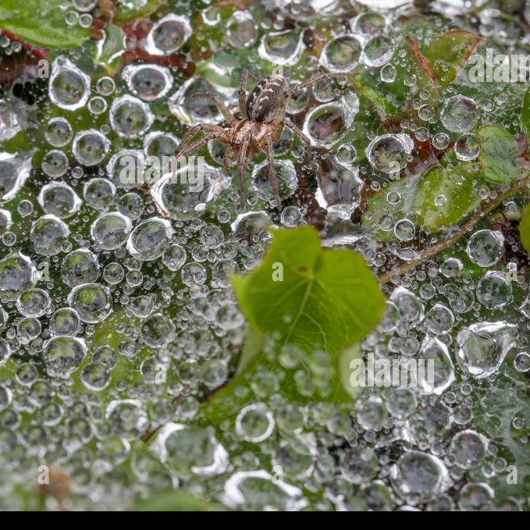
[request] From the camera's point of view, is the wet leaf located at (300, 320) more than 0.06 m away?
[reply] yes
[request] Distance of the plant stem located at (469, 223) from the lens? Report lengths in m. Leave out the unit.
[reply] 0.092
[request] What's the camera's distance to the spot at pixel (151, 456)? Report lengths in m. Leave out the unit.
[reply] 0.082
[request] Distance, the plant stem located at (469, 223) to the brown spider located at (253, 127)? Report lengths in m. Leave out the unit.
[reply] 0.025
